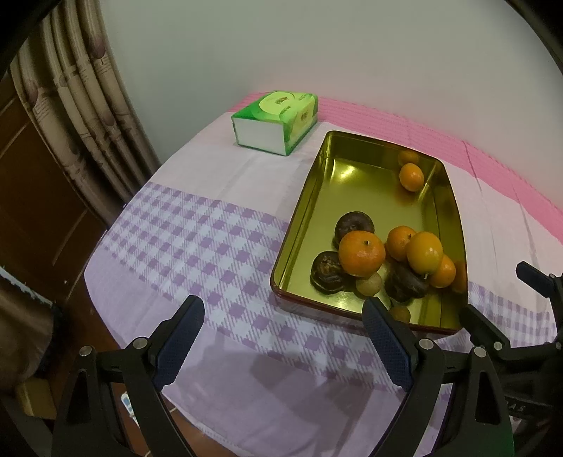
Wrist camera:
What depth would a depth sensor at the camera report for the green tissue box at pixel (278, 120)? Answer: The green tissue box at pixel (278, 120) sits about 0.269 m away.
Tell me if pixel (307, 249) is farther away than pixel (442, 109). Reply YES or NO. Answer: NO
Which is farther out, pixel (316, 398) or pixel (159, 256)? Answer: Pixel (159, 256) sits farther back.
Which is the far one, pixel (374, 244) or pixel (350, 296)? Answer: Pixel (350, 296) is deeper.
what is distance of pixel (428, 135) to the camera Answer: The camera is 0.349 m from pixel (428, 135).
how far apart pixel (350, 296) and the green tissue box at pixel (278, 120) Answer: My estimate is 0.242 m.
